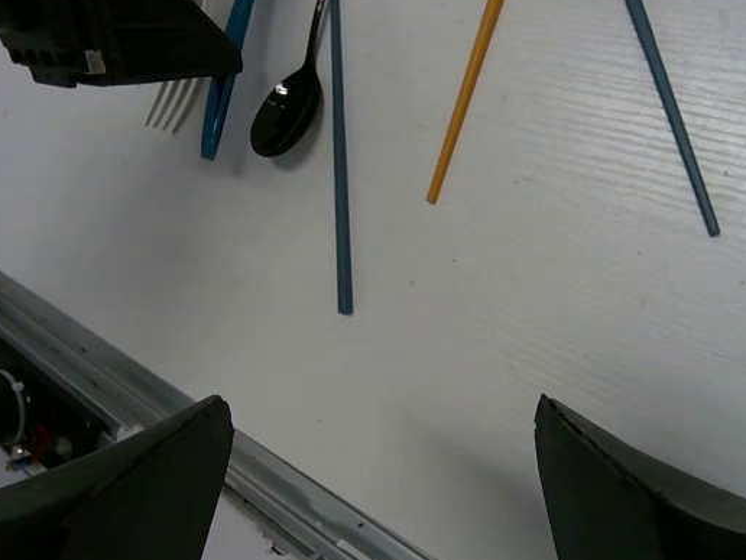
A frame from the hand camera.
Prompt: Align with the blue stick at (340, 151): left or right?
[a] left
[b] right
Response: [a] left

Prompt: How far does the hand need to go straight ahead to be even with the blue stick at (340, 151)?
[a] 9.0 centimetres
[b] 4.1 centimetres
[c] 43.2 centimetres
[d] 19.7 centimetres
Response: [d] 19.7 centimetres

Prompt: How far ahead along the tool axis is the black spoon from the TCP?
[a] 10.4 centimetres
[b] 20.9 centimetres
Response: [b] 20.9 centimetres

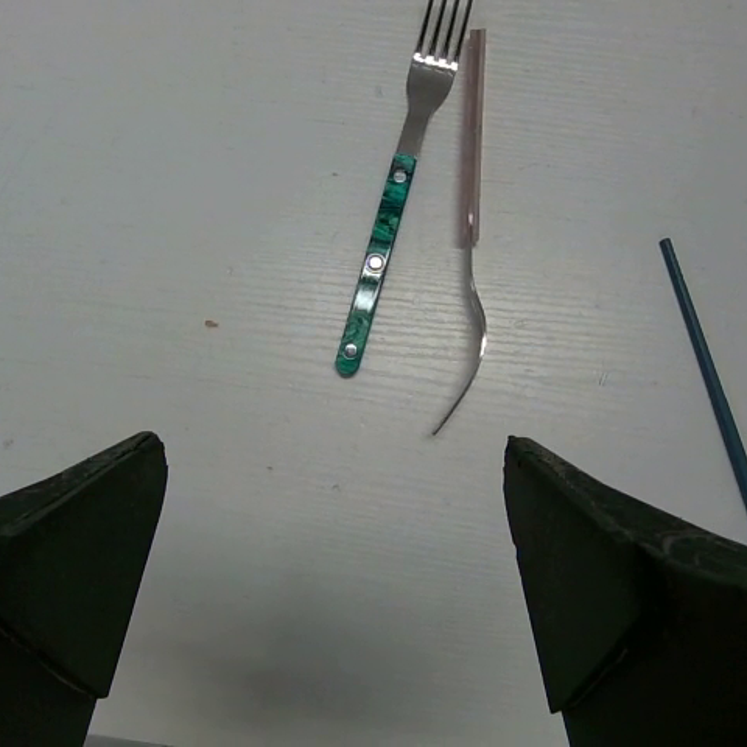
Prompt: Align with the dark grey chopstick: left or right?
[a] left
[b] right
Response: [b] right

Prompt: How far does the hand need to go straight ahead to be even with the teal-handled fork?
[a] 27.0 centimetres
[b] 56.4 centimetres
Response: [a] 27.0 centimetres

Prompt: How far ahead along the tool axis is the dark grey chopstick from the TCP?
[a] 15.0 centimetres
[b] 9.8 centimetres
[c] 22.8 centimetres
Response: [b] 9.8 centimetres

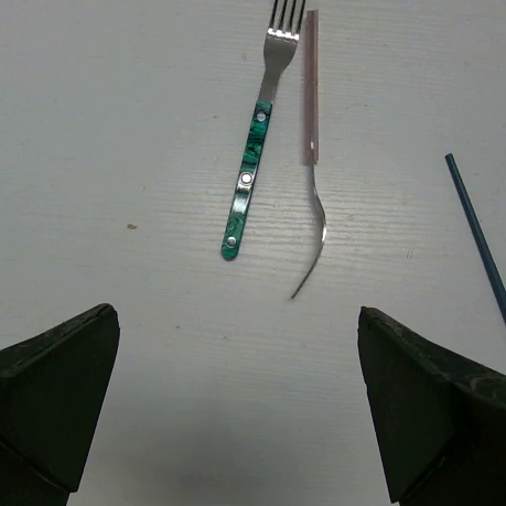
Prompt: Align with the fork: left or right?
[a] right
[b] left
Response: [a] right

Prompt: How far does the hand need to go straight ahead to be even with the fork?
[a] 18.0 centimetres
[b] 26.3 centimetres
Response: [b] 26.3 centimetres

